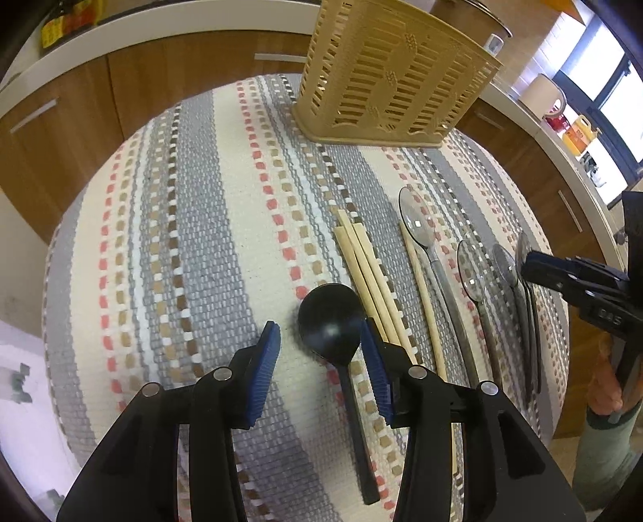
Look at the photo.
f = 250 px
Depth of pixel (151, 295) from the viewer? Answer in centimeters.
About 11.6 centimeters
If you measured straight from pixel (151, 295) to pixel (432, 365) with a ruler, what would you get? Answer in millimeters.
About 178 millimeters
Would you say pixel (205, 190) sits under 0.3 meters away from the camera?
Yes
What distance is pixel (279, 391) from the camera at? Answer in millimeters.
About 116 millimeters
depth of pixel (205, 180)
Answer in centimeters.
About 15.5 centimeters
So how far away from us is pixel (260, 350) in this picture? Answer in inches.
About 3.6 inches
